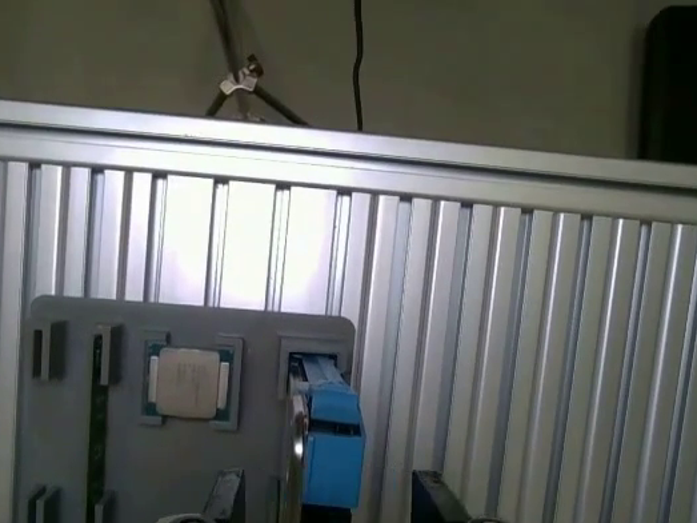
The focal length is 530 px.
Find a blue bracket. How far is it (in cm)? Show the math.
Pixel: (335, 430)
Opposite edges: (307, 432), (362, 430)
Size in pixels = sqrt((362 - 307)^2 + (432 - 430)^2) = 55 px
Actual size: about 2.0 cm
Depth = focal length * actual size / size in pixels = 530 * 2.0 / 55 = 19.3 cm
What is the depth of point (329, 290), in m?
0.339
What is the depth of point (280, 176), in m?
0.331
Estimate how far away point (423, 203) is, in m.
0.336
